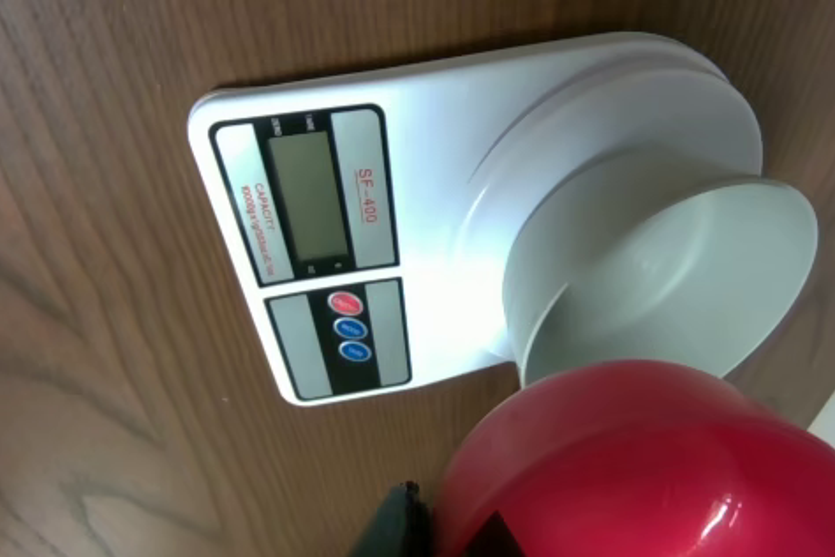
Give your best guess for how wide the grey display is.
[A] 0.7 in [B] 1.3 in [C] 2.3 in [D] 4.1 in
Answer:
A
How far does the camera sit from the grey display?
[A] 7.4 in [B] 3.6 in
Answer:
A
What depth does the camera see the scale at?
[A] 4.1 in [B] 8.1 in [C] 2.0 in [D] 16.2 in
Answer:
B
